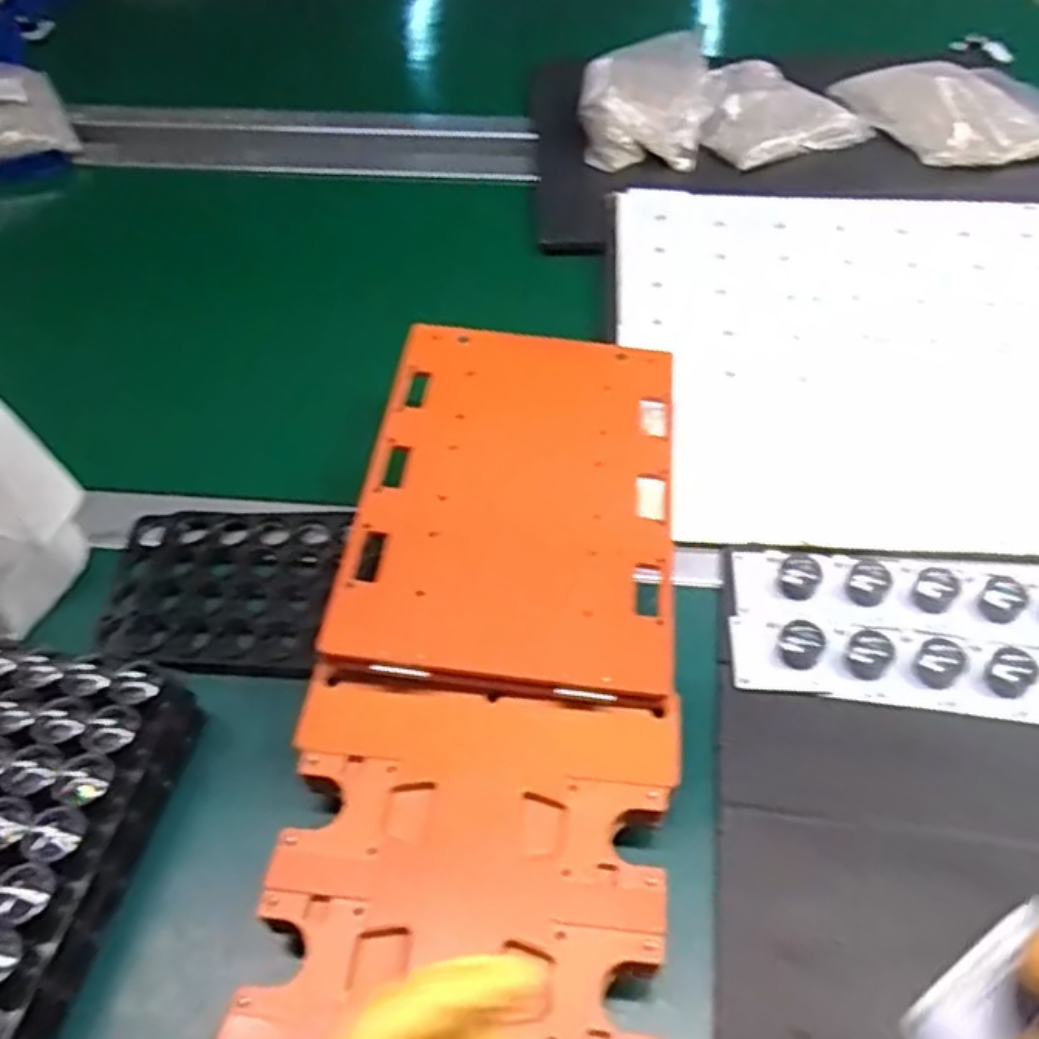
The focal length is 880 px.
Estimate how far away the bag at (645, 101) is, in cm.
82.0
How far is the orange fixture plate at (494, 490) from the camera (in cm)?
47.0
